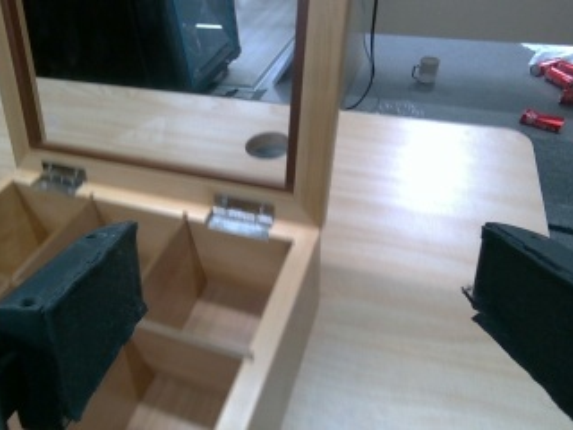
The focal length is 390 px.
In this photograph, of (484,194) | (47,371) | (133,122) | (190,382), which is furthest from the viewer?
(484,194)

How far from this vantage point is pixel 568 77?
1658 millimetres

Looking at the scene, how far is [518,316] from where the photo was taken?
77 mm

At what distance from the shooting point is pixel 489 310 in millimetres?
85

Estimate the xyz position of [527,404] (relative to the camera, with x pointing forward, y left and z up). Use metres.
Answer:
(0.216, -0.132, -0.104)

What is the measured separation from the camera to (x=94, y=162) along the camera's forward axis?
250 millimetres

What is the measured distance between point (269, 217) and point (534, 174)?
0.263m

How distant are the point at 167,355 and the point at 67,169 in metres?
0.151

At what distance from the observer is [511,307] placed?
0.259ft

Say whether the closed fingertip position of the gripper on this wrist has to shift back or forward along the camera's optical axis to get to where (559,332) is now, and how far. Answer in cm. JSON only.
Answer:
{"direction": "back", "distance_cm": 4.4}

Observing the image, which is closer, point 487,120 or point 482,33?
point 482,33

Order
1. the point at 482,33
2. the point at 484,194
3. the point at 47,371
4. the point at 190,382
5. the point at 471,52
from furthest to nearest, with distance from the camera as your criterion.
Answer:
1. the point at 471,52
2. the point at 482,33
3. the point at 484,194
4. the point at 190,382
5. the point at 47,371

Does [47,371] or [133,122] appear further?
[133,122]

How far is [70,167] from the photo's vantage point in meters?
0.258

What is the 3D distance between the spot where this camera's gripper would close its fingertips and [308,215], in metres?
0.104

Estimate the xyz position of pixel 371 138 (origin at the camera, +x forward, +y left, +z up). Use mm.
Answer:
(401, -87, 78)

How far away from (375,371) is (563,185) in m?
1.375

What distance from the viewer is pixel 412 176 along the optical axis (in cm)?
35.5

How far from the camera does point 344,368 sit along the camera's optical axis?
0.235m

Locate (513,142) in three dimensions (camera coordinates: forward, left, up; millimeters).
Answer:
(384, -220, 71)

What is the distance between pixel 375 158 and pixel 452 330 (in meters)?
0.183

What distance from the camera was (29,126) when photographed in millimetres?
256

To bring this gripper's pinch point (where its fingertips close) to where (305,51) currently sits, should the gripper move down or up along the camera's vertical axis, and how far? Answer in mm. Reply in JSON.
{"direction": "up", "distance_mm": 84}

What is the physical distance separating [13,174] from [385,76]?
6.040 ft

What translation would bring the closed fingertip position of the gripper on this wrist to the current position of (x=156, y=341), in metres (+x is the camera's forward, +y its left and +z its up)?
(0.072, 0.068, -0.054)

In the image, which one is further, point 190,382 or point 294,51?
point 190,382

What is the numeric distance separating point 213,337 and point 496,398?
0.167 meters
